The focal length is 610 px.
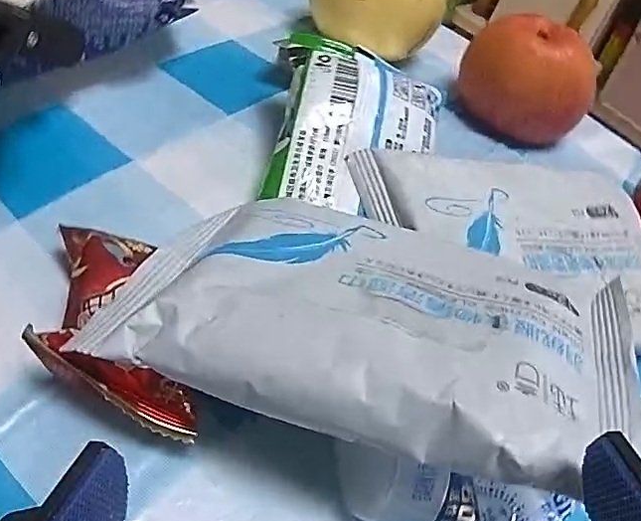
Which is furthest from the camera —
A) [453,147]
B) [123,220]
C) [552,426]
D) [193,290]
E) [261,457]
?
[453,147]

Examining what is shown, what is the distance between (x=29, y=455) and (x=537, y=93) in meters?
0.278

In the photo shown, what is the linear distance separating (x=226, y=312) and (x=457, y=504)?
7.6 cm

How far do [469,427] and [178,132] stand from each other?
0.617ft

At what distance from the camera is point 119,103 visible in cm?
26.3

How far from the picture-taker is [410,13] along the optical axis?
0.310 meters

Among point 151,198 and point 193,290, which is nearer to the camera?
point 193,290

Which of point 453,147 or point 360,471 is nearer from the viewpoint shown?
point 360,471

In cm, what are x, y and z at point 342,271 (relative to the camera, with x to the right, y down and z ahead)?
(0.6, 0.3, 16.0)

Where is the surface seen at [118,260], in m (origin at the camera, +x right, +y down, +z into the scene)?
(-0.060, 0.000, 0.173)

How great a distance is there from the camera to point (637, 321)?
8.82 inches

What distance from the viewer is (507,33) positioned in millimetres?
298

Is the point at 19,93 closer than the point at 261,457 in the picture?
No

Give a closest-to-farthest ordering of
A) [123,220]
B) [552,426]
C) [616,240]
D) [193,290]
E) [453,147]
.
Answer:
[552,426] → [193,290] → [123,220] → [616,240] → [453,147]

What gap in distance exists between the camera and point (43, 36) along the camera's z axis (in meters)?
0.203

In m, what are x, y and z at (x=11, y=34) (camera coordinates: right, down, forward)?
(-0.097, -0.071, 0.164)

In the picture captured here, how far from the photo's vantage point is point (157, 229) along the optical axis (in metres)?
0.216

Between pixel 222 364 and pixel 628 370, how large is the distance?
0.349ft

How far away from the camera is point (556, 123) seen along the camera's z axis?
304 mm

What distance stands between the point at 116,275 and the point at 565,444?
0.417ft

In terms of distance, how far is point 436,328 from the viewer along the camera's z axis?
141 mm

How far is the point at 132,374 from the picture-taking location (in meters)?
0.154
